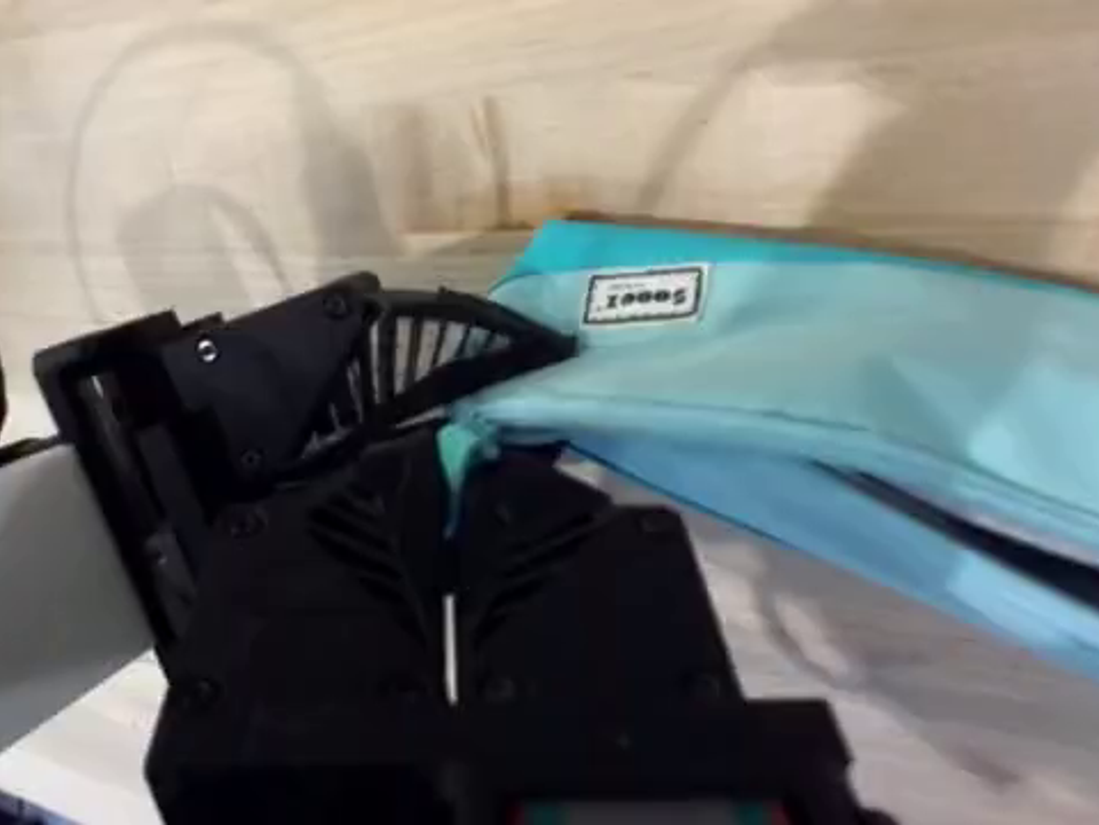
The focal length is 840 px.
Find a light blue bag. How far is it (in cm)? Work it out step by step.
Position in the image: (827, 351)
Opposite edges: (807, 551), (917, 259)
Size in pixels = √((917 − 807)² + (551 − 259)²) = 312 px
Real size ≈ 8.3 cm
Depth = focal length × real size ÷ size in pixels = 840 × 8.3 ÷ 312 = 22.3 cm
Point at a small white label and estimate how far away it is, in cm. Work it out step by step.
Position in the image: (653, 294)
Opposite edges: (588, 297), (702, 291)
Size in pixels = √((702 − 588)² + (297 − 291)²) = 114 px
Real size ≈ 3.3 cm
Depth = focal length × real size ÷ size in pixels = 840 × 3.3 ÷ 114 = 24.3 cm
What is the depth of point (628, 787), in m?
0.09
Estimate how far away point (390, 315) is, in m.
0.21
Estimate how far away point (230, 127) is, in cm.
34.3
